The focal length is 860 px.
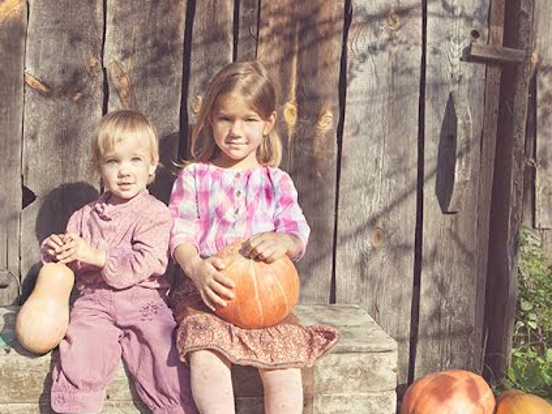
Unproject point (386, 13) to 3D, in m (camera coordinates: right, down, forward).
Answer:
(0.49, -0.86, 3.83)

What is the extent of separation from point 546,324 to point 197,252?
6.94 feet

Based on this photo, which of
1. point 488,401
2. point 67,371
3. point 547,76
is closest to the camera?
point 67,371

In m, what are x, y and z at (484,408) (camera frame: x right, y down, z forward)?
(0.91, 0.88, 3.67)

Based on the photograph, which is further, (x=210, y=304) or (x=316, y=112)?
(x=316, y=112)

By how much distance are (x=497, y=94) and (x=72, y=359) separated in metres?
2.20

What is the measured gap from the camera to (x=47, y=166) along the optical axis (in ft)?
12.6

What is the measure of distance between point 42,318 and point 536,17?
4.55 m

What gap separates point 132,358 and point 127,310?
0.63 feet

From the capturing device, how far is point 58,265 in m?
3.27

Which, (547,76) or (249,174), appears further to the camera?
(547,76)

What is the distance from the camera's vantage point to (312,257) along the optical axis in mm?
3929

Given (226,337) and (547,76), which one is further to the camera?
(547,76)

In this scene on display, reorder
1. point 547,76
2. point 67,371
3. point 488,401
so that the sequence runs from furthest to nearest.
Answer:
point 547,76, point 488,401, point 67,371

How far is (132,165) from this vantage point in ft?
11.4

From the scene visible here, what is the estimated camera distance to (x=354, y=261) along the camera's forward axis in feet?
12.9

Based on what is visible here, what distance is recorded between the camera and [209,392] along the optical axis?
3076 millimetres

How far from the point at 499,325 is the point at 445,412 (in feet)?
2.10

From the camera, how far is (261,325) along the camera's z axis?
3.19 meters

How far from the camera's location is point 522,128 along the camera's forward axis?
3.89 m

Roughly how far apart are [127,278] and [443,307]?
1.51m

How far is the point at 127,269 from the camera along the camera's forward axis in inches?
132

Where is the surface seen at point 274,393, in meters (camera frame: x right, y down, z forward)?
(0.00, 0.68, 3.12)
